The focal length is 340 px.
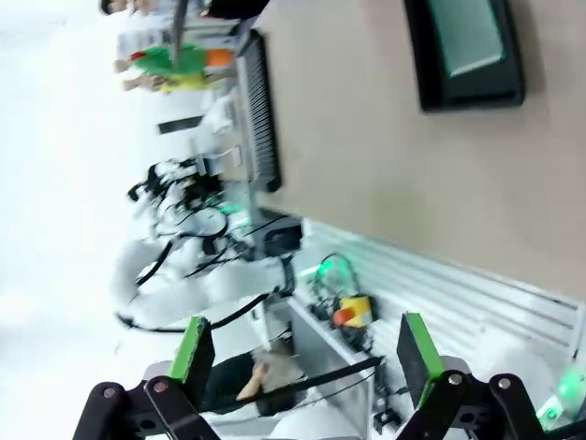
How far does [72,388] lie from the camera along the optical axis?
334.0cm

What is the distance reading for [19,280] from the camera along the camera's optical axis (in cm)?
442.2

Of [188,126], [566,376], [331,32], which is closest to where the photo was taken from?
[566,376]

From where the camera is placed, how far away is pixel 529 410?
0.232 feet

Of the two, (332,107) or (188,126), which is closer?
(332,107)

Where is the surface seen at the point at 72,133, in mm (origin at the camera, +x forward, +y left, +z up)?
(4405, 3469, 1385)

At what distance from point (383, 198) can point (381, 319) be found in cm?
45.1

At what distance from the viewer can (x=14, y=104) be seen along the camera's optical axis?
12.626 feet

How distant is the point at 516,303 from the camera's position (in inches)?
17.03

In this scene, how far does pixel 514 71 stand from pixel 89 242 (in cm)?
586.2

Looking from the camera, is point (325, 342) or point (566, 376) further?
point (325, 342)

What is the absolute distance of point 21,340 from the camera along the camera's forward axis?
4.427 meters

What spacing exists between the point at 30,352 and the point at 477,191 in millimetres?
6336

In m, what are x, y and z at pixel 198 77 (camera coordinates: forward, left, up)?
(4.260, 1.297, 1.977)

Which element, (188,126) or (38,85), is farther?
(38,85)

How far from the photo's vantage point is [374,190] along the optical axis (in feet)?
1.744

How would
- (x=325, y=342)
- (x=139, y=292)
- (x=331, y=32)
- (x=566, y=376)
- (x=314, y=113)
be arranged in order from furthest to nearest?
(x=325, y=342)
(x=139, y=292)
(x=314, y=113)
(x=331, y=32)
(x=566, y=376)

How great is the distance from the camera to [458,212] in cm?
36.7

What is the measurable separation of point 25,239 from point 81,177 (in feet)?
4.962

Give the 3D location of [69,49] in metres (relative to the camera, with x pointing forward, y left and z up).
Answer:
(4.017, 3.529, 2.732)

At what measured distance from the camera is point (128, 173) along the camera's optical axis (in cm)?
491.3

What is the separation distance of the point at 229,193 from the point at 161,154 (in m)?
2.892

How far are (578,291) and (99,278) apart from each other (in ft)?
19.849
